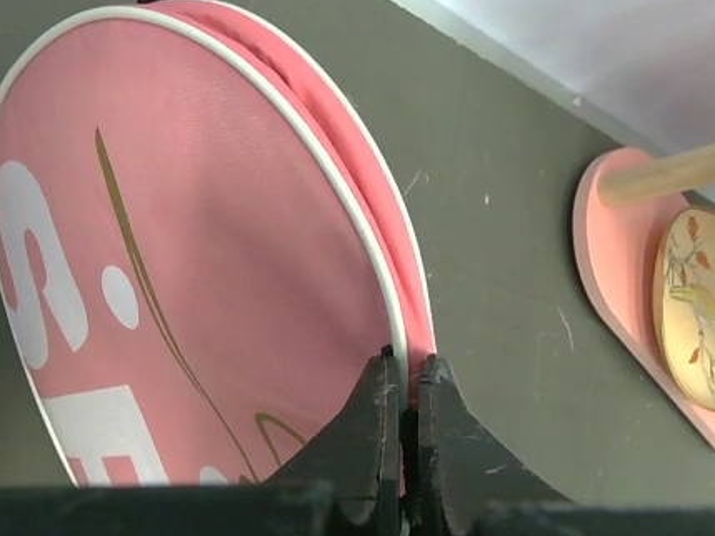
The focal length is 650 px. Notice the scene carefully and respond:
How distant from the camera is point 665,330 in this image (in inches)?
21.53

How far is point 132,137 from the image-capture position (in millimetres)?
179

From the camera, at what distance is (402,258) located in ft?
0.481

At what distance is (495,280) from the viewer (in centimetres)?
50.5

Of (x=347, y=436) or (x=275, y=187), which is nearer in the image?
(x=347, y=436)

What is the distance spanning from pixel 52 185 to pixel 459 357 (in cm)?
32.7

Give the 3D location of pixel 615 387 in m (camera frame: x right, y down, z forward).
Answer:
(0.237, 0.109, 0.577)

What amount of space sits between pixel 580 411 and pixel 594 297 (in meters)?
0.100

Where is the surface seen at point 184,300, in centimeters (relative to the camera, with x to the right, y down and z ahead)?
(-4.9, 0.9, 18.7)

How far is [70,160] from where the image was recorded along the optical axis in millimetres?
197

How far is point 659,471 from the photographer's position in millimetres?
600

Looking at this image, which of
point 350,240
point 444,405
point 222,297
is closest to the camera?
point 444,405

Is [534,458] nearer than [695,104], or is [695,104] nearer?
[534,458]

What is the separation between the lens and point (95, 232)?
0.202 meters

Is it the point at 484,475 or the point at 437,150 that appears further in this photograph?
the point at 437,150

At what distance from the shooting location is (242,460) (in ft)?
0.625

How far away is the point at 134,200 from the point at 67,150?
2.9 cm

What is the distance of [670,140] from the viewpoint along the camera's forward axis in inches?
26.88

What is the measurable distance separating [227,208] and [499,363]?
370 millimetres

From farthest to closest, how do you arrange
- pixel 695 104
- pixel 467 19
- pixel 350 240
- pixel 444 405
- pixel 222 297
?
pixel 695 104, pixel 467 19, pixel 222 297, pixel 350 240, pixel 444 405

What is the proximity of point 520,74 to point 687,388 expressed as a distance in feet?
1.058

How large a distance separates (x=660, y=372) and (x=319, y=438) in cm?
55.7

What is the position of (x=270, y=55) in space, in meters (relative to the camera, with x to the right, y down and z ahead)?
(-0.020, -0.049, 0.153)
